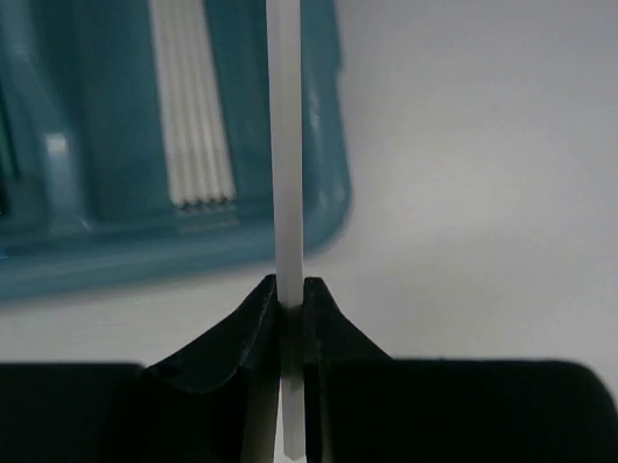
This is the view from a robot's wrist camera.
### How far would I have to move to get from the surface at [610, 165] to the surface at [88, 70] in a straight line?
~35.2 centimetres

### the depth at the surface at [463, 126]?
~31.2 centimetres

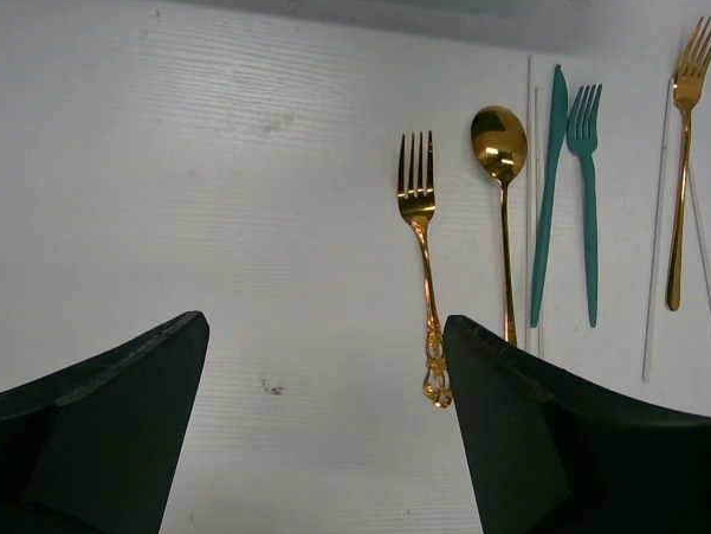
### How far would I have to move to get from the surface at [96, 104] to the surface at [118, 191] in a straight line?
~5.8 centimetres

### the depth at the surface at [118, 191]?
~30.5 centimetres

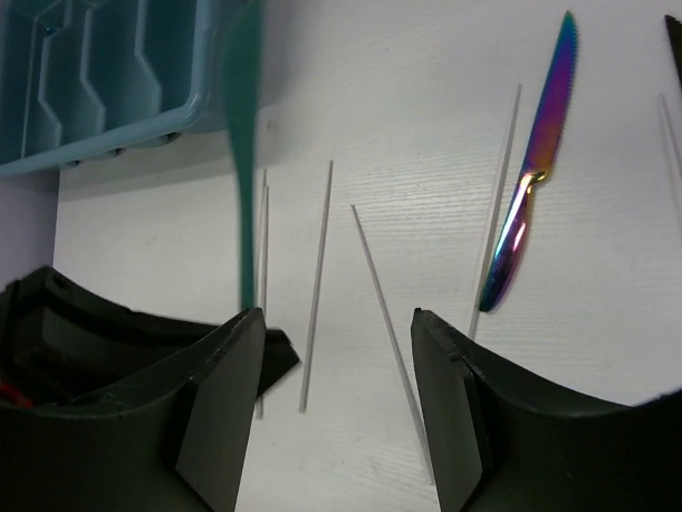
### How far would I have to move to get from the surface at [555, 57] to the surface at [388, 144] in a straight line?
~13.6 centimetres

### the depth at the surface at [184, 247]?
~51.7 centimetres

